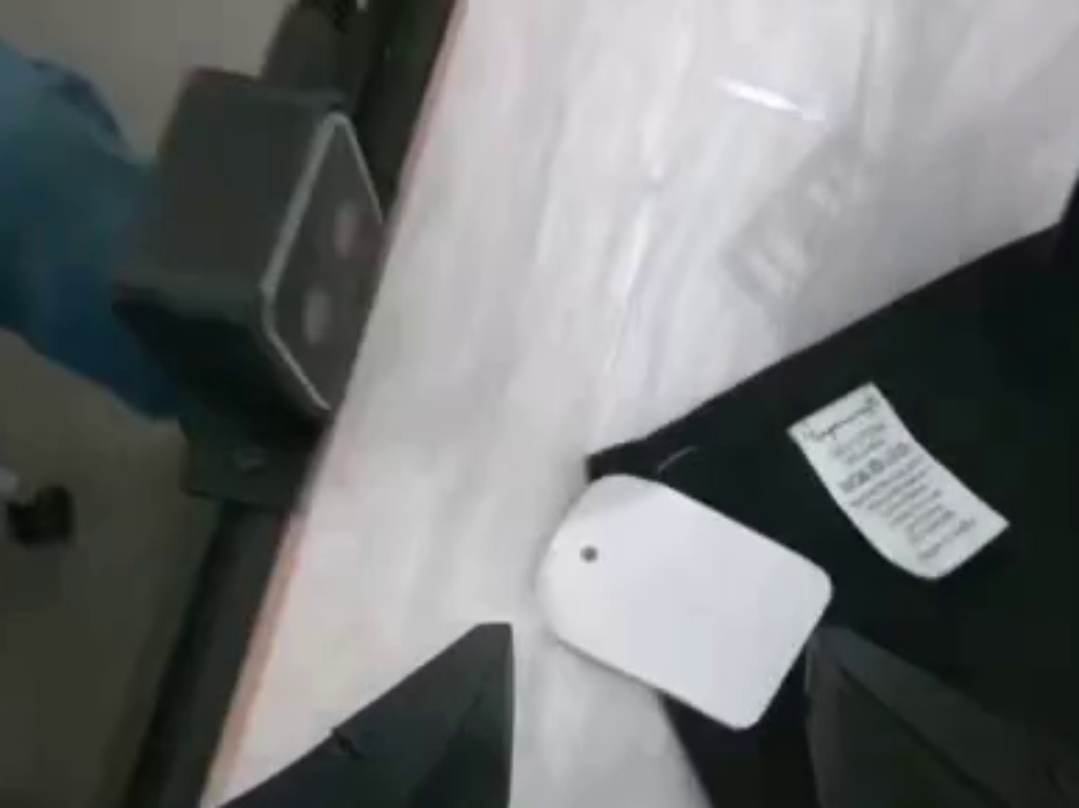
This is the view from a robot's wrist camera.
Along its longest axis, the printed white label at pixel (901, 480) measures 4.6 centimeters.
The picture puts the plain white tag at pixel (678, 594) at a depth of 18.8 centimeters.
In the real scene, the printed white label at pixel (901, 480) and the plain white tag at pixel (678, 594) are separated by 5.7 centimeters, point to point.
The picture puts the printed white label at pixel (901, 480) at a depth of 19.9 centimeters.
